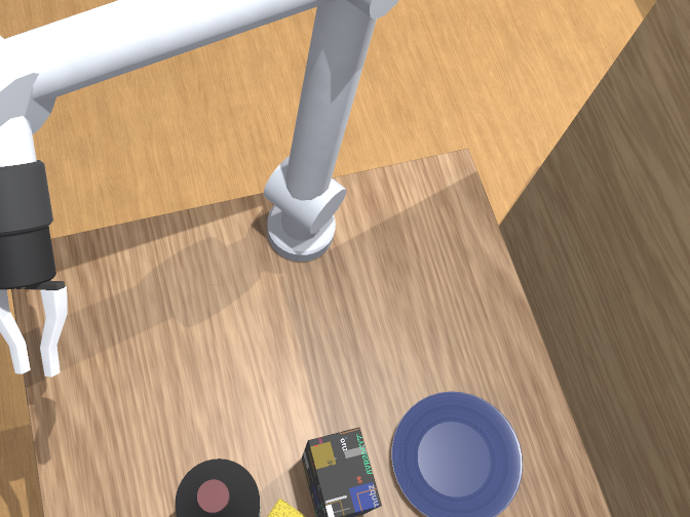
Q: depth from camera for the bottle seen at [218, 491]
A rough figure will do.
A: 29 inches.
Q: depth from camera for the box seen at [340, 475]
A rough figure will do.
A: 35 inches.
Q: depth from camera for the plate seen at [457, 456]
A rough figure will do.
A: 42 inches.
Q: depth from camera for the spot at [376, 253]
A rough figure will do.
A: 46 inches.
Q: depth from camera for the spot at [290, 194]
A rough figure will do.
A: 40 inches.
